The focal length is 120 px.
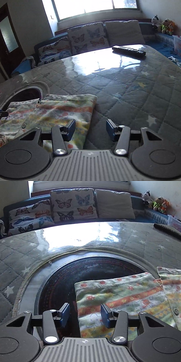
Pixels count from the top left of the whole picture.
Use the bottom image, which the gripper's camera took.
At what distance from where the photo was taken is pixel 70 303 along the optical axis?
0.584ft

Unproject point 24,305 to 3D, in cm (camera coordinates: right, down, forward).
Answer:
(-11.0, 5.6, 16.6)

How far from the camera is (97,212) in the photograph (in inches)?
59.97

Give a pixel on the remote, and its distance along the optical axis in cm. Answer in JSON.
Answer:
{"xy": [168, 231], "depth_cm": 44.9}

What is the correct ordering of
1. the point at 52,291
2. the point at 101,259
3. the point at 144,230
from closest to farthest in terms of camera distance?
the point at 52,291, the point at 101,259, the point at 144,230

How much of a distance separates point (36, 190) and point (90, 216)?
1.277m

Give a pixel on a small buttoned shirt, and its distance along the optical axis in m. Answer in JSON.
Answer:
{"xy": [140, 301], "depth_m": 0.179}

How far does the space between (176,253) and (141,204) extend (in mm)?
1839

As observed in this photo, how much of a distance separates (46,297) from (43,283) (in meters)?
0.033

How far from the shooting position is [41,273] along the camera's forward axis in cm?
22.3

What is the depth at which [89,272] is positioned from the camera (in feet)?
0.757

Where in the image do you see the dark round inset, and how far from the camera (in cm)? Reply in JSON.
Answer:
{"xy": [84, 277], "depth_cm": 22.1}

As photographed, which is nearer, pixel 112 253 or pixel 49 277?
pixel 49 277

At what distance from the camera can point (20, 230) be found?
1132mm

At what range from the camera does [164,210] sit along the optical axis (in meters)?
1.418

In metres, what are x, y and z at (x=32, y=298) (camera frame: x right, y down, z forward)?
(-0.100, 0.045, 0.179)

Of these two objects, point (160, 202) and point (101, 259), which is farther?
point (160, 202)

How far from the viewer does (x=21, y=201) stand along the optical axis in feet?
3.944

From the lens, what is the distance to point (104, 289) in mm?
198

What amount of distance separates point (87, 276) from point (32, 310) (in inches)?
4.65
